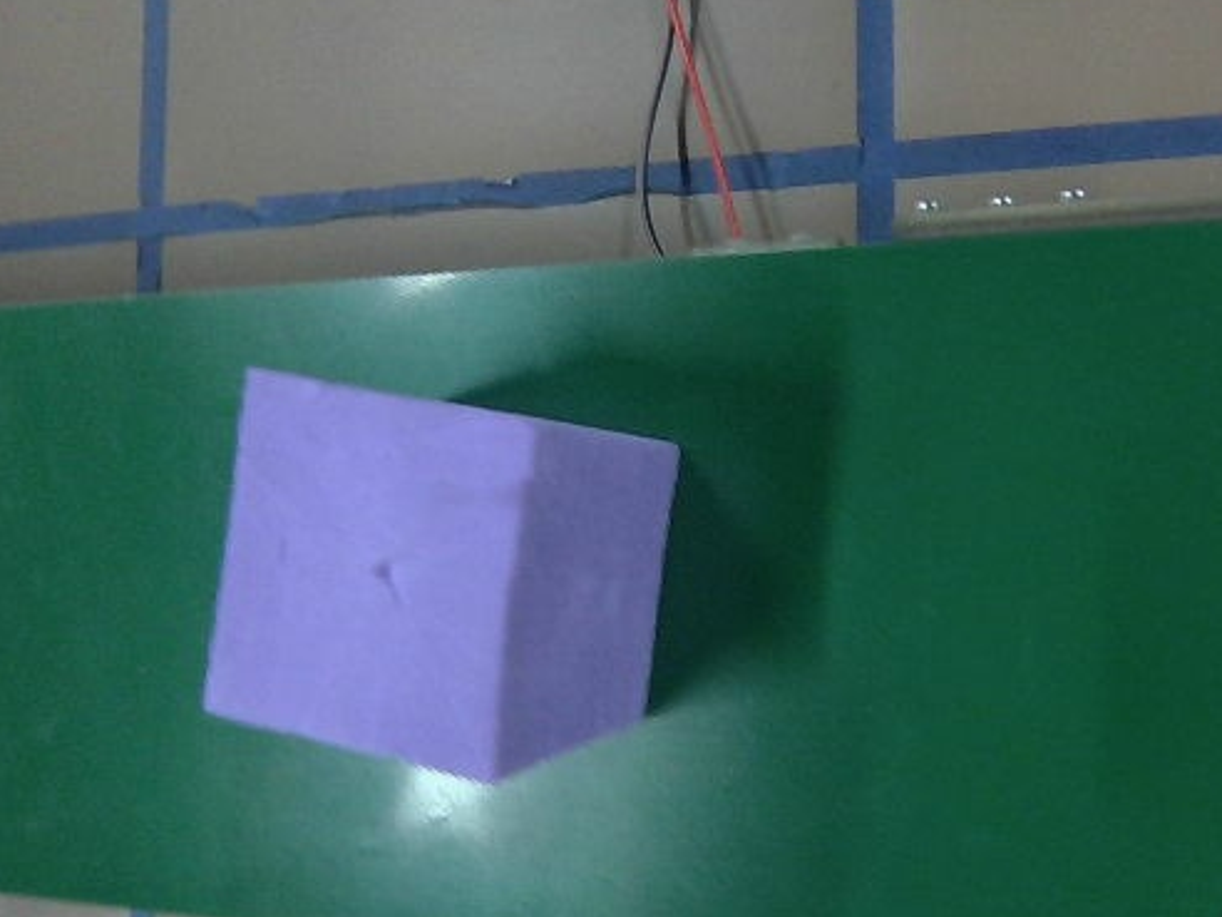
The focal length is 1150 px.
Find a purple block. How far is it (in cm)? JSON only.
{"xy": [443, 572], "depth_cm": 19.5}
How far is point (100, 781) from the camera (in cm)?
28.2
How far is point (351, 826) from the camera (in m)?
0.26
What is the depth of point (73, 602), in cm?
28.9
